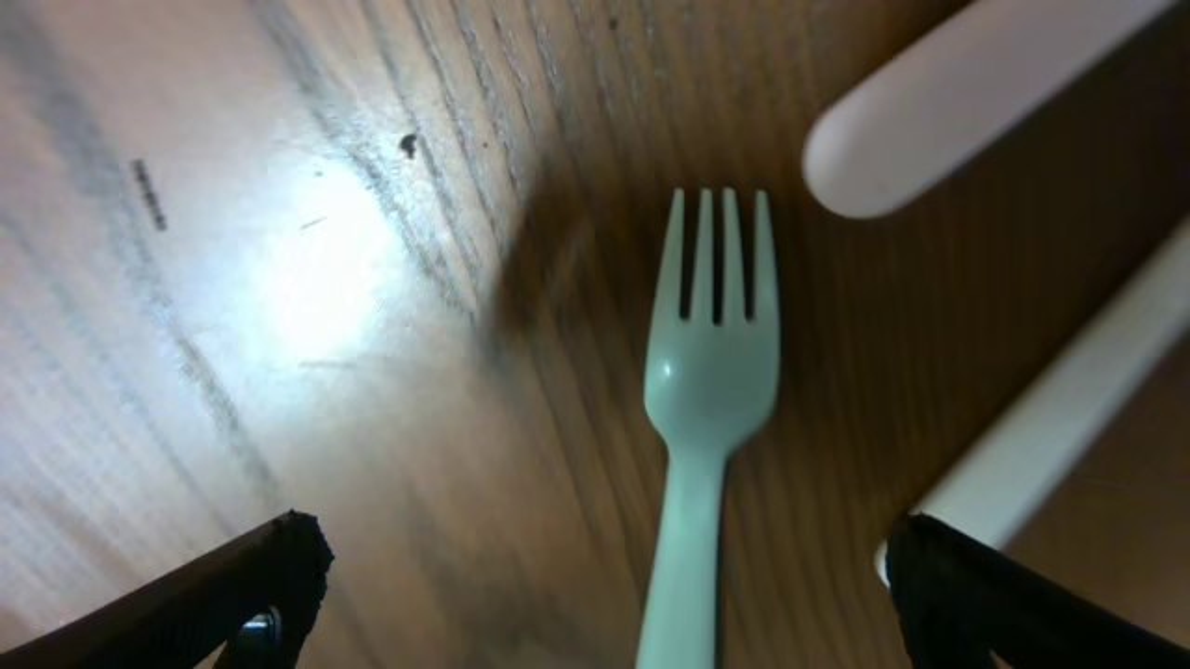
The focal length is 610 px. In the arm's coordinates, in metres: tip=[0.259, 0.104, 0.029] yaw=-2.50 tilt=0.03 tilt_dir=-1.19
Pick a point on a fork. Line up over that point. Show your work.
Fork: at (713, 368)
Where the gripper would land: (595, 410)
Error right in the picture ≈ 0.023 m
Error up in the picture ≈ 0.017 m
Picture right, in the arm's axes = (cos(yaw), sin(yaw)) = (cos(-2.50), sin(-2.50)) = (-0.801, -0.598)
Picture up, in the arm's axes = (-sin(yaw), cos(yaw)) = (0.598, -0.801)
Move = error right * picture right + error up * picture up = 0.023 * (-0.801, -0.598) + 0.017 * (0.598, -0.801) = (-0.008, -0.027) m
Target = tip + move = (0.259, 0.104) + (-0.008, -0.027) = (0.251, 0.077) m
Length of the move = sqrt((-0.008)^2 + (-0.027)^2) = 0.028 m
Lined up to begin with (within 0.02 m)? 0.028 >= 0.02, so no
